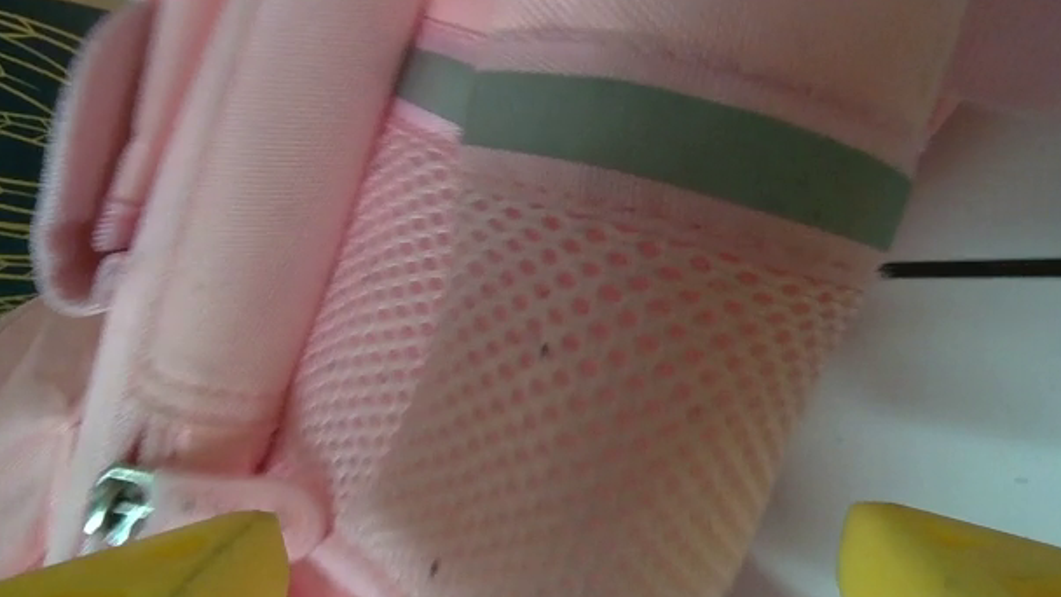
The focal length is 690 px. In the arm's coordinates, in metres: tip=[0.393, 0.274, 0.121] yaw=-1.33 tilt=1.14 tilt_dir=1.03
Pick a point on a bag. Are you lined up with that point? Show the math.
Bag: pixel (634, 107)
Spot straight below the gripper: (560, 542)
Error right in the image ~ 0.026 m
Error up in the image ~ 0.051 m
Image right, in the arm's axes = (cos(yaw), sin(yaw)) = (cos(-1.33), sin(-1.33)) = (0.238, -0.971)
Image up, in the arm's axes = (-sin(yaw), cos(yaw)) = (0.971, 0.238)
Move = error right * image right + error up * image up = 0.026 * (0.238, -0.971) + 0.051 * (0.971, 0.238) = (0.056, -0.013) m
Target = tip + move = (0.393, 0.274) + (0.056, -0.013) = (0.449, 0.261) m
Distance to move = sqrt(0.056**2 + (-0.013)**2) = 0.057 m
Lined up (within 0.02 m)? 0.057 >= 0.02, so no
